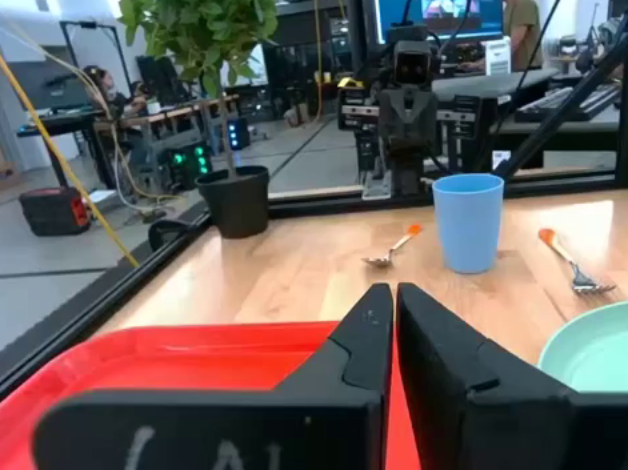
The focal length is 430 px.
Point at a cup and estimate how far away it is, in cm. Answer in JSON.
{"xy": [464, 242], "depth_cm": 48.7}
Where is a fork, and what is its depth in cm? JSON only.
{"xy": [586, 285], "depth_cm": 44.0}
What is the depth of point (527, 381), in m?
0.060
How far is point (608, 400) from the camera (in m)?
0.035
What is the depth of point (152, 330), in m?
0.426
